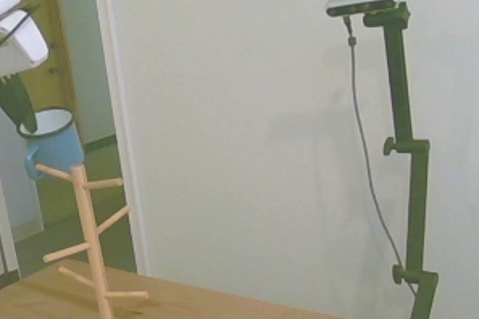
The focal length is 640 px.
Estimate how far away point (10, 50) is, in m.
0.868
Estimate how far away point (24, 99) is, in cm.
94.7
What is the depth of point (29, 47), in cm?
85.3
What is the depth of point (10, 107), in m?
0.951
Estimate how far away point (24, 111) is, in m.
0.949
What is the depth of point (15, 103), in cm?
94.1
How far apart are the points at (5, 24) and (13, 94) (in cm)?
12.2
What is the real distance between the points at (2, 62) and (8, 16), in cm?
7.0
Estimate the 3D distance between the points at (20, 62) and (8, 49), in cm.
2.3
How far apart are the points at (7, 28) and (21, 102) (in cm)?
13.4
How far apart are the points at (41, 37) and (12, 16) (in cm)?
4.7
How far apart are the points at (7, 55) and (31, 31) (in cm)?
5.0
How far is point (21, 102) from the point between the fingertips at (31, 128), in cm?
4.9
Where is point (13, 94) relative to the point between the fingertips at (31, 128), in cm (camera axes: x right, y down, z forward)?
-1.6, -4.5, -4.6
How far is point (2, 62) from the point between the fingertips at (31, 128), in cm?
12.3
